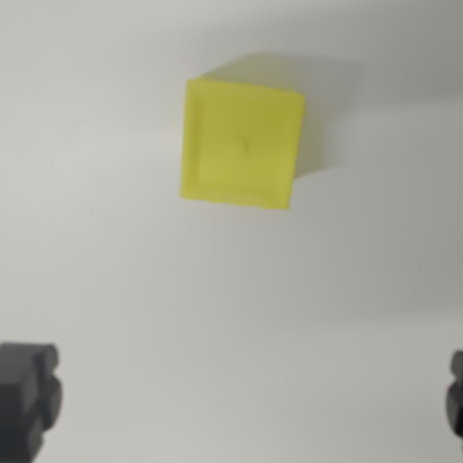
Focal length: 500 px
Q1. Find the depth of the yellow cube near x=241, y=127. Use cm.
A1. Around 22.5 centimetres.

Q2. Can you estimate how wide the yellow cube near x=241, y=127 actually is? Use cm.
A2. Somewhere near 5.2 centimetres.

